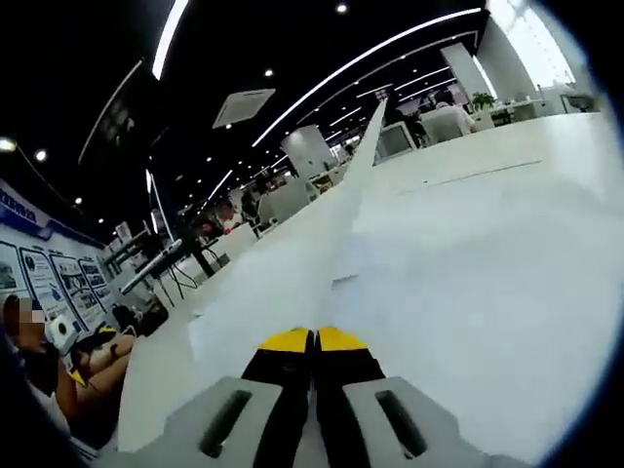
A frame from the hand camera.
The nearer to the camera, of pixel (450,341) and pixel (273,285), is pixel (450,341).
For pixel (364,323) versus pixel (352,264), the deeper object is pixel (352,264).
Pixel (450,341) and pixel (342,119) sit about 257.7 inches from each other.
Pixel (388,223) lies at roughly 9.9 inches from the camera.
